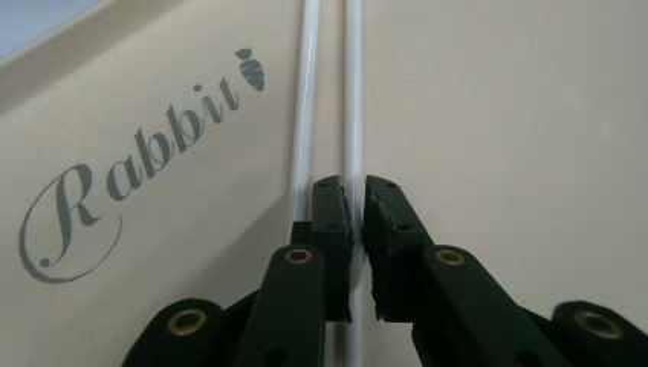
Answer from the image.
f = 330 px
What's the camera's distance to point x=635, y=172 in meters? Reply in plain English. I'd say 0.138m.
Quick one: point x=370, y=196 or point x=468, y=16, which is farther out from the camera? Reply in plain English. point x=468, y=16
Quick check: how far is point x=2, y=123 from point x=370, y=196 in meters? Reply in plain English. roughly 0.126m
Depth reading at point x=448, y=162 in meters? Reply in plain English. The depth is 0.129m.
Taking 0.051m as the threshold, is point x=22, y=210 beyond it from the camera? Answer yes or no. Yes
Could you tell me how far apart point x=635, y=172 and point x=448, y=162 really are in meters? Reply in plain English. Around 0.082m, point to point.
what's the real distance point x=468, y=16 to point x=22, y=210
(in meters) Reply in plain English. Somewhere around 0.192m.
